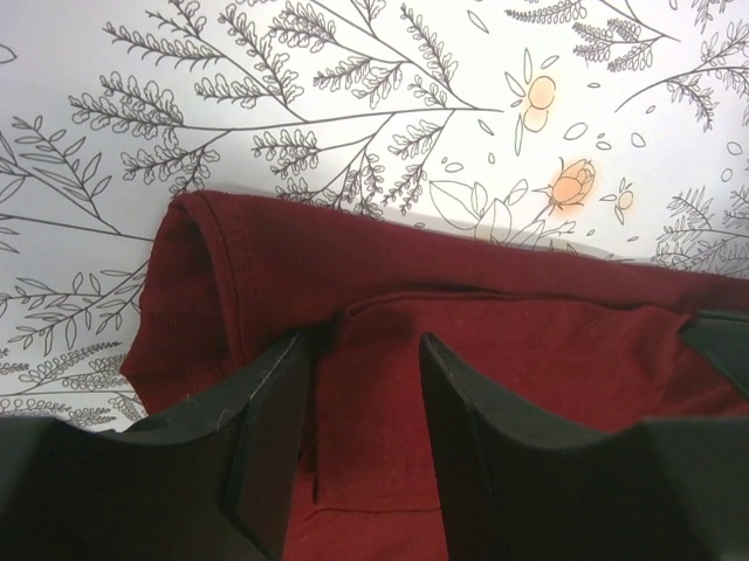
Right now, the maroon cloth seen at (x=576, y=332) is 10cm from the gripper tips.
